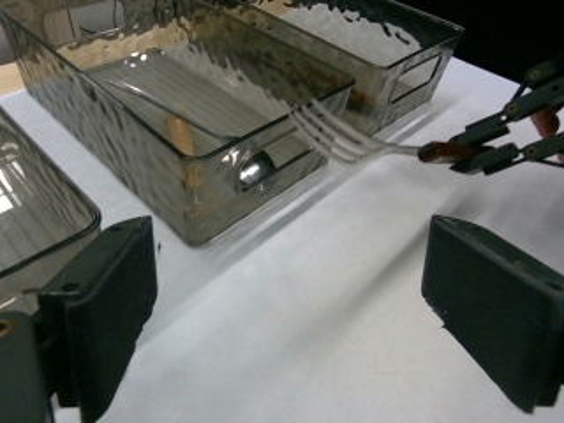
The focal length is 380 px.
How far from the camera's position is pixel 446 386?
212mm

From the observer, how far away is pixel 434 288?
9.7 centimetres

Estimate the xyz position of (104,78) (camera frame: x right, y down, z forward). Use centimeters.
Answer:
(-17.9, -13.4, 37.5)

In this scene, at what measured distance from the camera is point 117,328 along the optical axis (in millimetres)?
74

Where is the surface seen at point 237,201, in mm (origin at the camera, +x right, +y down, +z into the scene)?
(-30, -6, 251)

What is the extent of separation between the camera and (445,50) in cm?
37.4

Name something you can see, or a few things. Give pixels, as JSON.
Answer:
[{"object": "fork", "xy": [346, 140]}]

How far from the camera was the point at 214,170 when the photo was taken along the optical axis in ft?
0.686

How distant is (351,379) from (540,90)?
0.208 meters

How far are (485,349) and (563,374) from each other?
1.4 centimetres

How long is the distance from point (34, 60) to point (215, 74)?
6.37 inches

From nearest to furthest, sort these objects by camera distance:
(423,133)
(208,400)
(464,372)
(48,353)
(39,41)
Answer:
(48,353) < (208,400) < (464,372) < (39,41) < (423,133)

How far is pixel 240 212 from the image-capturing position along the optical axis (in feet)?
0.866

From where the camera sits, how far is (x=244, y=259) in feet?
0.820

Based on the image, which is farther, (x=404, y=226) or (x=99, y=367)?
(x=404, y=226)

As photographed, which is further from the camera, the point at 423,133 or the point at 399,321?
the point at 423,133

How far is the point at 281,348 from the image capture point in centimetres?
21.3

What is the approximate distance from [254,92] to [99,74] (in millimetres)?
163
